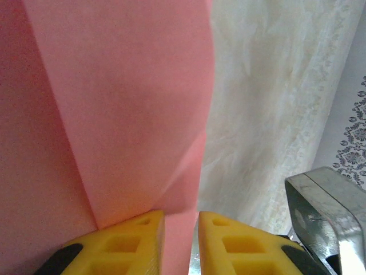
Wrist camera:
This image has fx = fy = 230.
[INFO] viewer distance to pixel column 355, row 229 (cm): 8
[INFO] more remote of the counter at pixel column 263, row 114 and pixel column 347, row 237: counter at pixel column 263, row 114
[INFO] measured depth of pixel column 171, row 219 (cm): 10
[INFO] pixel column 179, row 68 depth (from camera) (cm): 8
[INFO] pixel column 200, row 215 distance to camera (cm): 8
